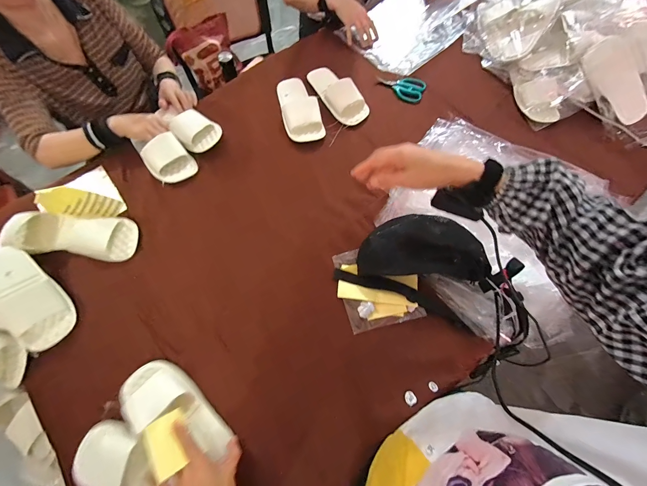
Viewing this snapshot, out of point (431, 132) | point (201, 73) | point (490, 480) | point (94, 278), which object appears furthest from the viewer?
point (201, 73)

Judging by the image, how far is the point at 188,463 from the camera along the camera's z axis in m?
0.445

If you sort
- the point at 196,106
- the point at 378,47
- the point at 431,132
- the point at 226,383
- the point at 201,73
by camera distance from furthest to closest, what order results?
the point at 201,73, the point at 378,47, the point at 196,106, the point at 431,132, the point at 226,383

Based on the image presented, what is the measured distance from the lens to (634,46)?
711 mm

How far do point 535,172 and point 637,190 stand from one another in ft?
2.485

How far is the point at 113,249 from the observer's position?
627 mm

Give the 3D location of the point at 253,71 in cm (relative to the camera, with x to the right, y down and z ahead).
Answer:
(-21.4, -52.2, 84.7)

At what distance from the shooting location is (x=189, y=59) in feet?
3.699

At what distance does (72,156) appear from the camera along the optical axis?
0.735m

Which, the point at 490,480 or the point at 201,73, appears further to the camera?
the point at 201,73

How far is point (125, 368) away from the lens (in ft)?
1.815

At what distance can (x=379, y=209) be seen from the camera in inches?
26.22

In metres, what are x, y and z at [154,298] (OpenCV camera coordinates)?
(-0.369, 0.122, 0.607)

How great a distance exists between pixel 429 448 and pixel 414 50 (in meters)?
1.007

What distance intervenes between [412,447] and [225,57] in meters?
1.340

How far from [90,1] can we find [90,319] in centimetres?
81.3

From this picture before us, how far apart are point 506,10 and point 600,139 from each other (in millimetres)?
465

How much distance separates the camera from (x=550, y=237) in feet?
1.017

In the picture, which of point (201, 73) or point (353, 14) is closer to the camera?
point (353, 14)

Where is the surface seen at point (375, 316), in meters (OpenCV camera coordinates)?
(0.109, 0.154, 0.583)

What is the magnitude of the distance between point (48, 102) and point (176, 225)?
1.554 ft

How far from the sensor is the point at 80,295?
59.8cm

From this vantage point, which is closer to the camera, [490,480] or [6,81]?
[490,480]
